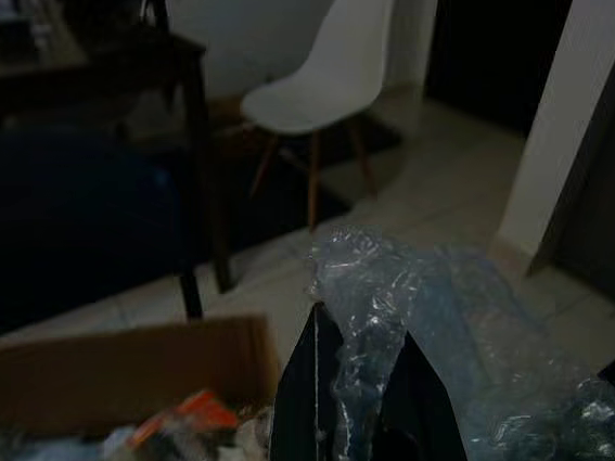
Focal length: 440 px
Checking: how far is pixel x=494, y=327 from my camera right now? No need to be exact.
11 cm
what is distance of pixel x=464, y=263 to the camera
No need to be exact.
12 cm
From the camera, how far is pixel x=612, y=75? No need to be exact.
104 cm
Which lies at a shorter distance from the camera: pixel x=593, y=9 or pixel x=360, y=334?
Pixel x=360, y=334
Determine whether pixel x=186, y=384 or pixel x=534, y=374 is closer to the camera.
Pixel x=534, y=374
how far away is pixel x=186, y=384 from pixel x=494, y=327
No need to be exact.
47 cm
